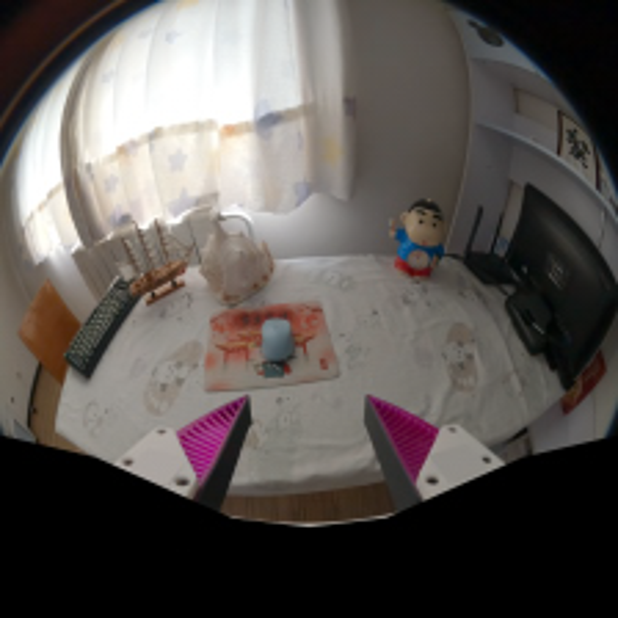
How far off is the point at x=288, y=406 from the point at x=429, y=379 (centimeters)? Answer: 27.7 centimeters
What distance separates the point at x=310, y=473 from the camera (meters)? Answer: Somewhere near 0.313 meters.
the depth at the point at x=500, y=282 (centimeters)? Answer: 61.9 centimeters or so.
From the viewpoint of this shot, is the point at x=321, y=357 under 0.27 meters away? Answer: No.
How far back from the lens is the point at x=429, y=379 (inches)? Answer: It's about 16.7 inches away.
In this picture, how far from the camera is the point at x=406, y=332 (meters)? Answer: It's about 0.507 meters away.
